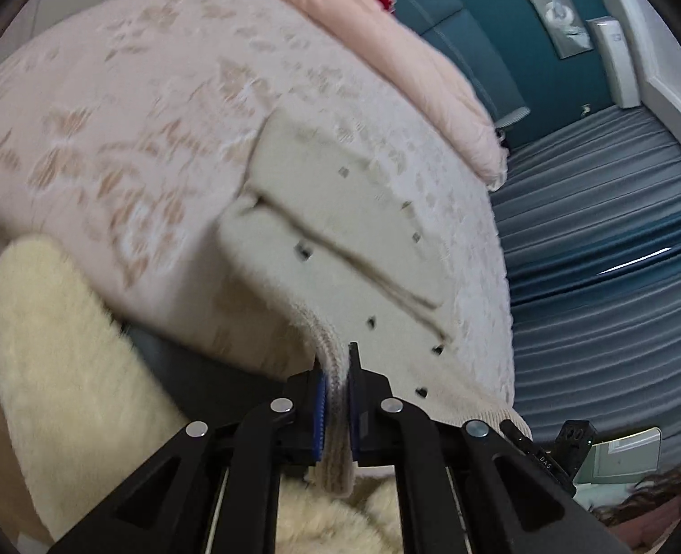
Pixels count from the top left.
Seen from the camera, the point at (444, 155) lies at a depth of 108.9 cm.
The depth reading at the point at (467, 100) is 123.8 cm.
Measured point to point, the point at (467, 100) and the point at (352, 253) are 148.1 cm apart.
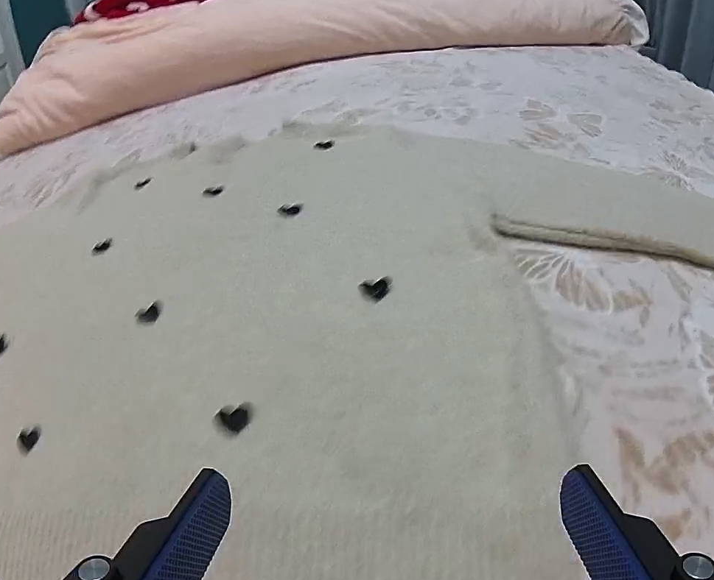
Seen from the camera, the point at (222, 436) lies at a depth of 22.5 cm.
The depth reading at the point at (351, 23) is 87.4 cm.
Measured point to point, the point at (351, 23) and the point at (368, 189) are 66.6 cm apart.
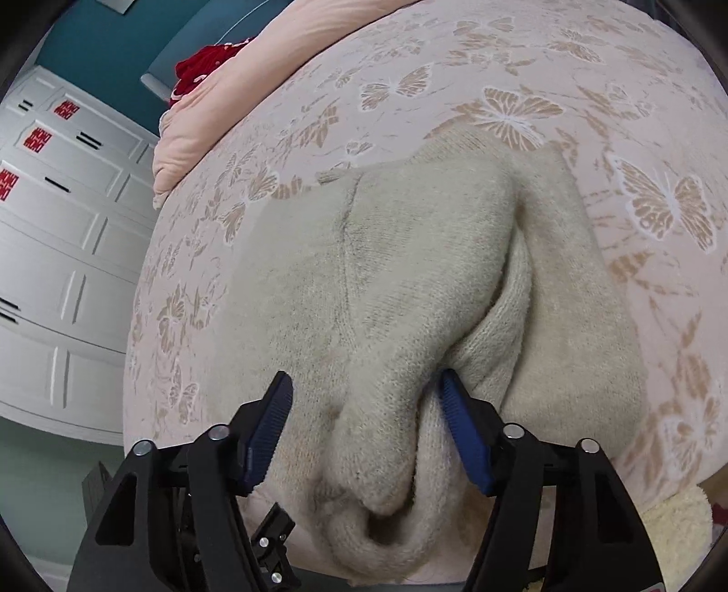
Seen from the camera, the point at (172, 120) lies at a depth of 85.3 cm.
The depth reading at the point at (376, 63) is 38.2 cm.
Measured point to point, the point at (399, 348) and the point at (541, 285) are 8.4 cm apart.
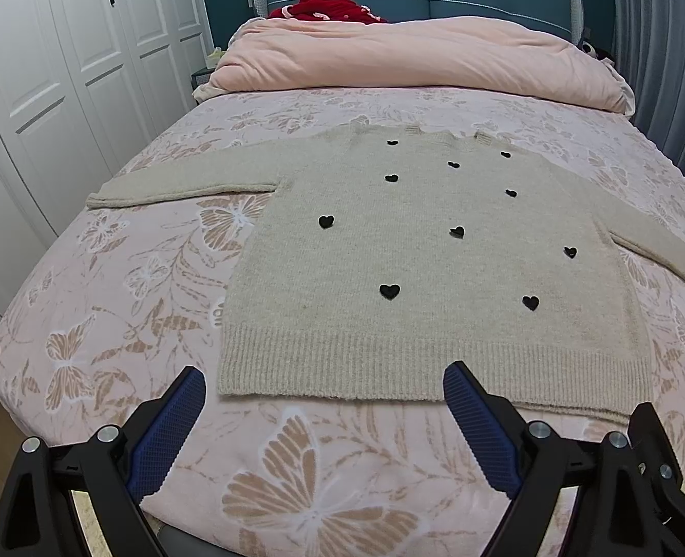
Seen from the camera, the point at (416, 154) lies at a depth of 50.8 cm.
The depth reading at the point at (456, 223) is 37.9 cm.
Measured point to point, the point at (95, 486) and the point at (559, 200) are 57.8 cm apart.
